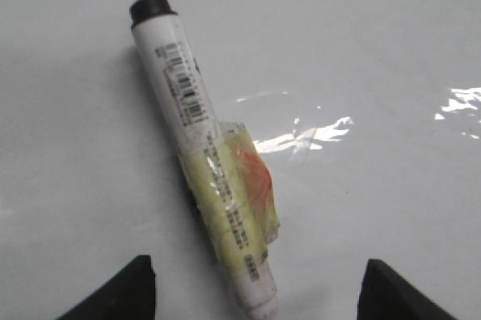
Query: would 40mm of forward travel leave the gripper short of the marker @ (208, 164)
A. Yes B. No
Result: B.
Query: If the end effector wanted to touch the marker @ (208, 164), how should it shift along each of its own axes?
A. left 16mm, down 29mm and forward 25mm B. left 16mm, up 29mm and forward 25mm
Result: B.
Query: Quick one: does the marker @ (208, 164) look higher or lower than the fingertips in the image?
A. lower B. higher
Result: B.
